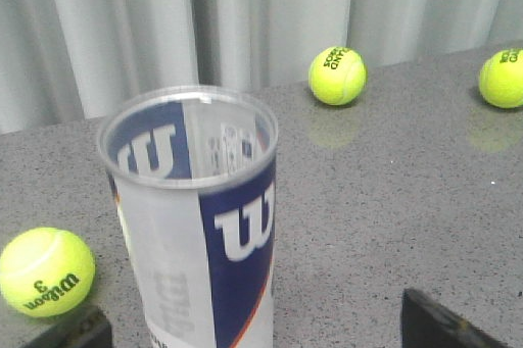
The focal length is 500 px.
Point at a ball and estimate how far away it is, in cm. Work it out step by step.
Position in the image: (45, 268)
Edges: (45, 228), (45, 316)
Size in pixels = 316 - 228 = 88 px
Actual size: about 6.5 cm
Distance from the camera = focal length * actual size / size in pixels = 500 * 6.5 / 88 = 36.9 cm
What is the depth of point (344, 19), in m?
0.643
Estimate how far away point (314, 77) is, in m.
0.592
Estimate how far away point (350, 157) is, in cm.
54.1
